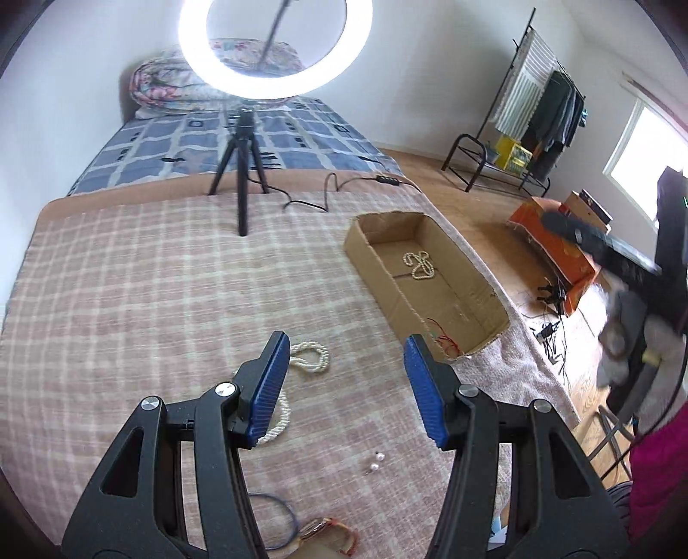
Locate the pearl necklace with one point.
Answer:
[308, 359]

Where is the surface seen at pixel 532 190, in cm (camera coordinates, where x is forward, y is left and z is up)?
(253.3, -228.7, 98.9)

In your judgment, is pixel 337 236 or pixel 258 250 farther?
pixel 337 236

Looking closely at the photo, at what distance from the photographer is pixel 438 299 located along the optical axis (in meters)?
0.418

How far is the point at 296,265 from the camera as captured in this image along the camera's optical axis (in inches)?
15.31

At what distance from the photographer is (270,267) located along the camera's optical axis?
14.75 inches

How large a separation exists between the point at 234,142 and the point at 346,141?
0.625 m

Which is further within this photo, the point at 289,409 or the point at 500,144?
the point at 500,144

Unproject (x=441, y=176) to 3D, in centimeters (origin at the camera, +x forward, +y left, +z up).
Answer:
(183.0, -73.2, 72.3)

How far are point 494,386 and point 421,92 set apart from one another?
1.968 meters

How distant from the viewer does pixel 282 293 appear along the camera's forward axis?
0.351 metres

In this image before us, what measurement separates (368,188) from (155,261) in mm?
485

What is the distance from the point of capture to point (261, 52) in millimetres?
257

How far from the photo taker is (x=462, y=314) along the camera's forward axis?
405mm

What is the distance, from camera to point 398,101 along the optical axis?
1593 mm

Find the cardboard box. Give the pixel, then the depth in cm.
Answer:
(490,297), 38.5 cm

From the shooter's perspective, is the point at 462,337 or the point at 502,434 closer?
the point at 502,434

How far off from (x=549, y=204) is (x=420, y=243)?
5.449 feet

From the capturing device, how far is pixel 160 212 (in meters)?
0.382
